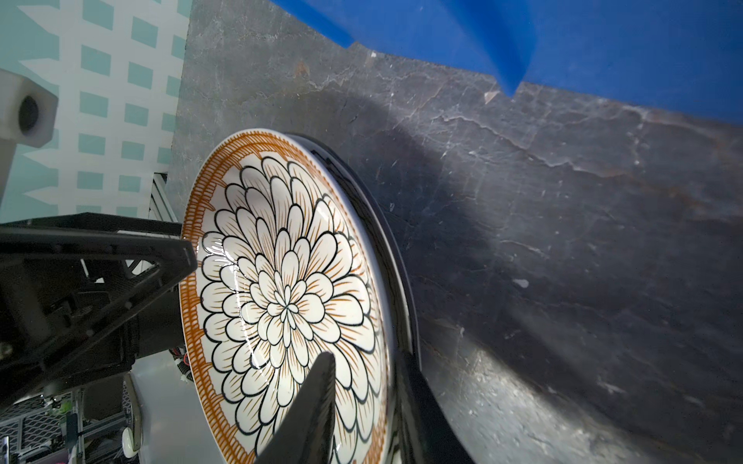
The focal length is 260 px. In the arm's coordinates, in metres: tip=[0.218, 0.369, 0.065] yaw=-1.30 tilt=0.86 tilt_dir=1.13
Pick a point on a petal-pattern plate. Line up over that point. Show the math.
Petal-pattern plate: pixel (282, 295)
Where the gripper would land: (429, 330)
Offset right in the picture: about -0.103 m
Offset up in the picture: about 0.006 m
Picture right, in the arm's axes = (cos(yaw), sin(yaw)) = (cos(-1.30), sin(-1.30)) = (0.267, -0.964)
Picture up, in the arm's axes = (-sin(yaw), cos(yaw)) = (0.964, 0.267)
Move = offset right * picture right + offset up * picture up = -0.103 * (0.267, -0.964) + 0.006 * (0.964, 0.267) = (-0.022, 0.101) m
New position = tip + move = (0.218, 0.369) + (-0.022, 0.101) = (0.196, 0.470) m
Length of the move = sqrt((-0.022)^2 + 0.101^2) = 0.103 m
Lined up before the move (within 0.02 m)? 0.103 >= 0.02, so no
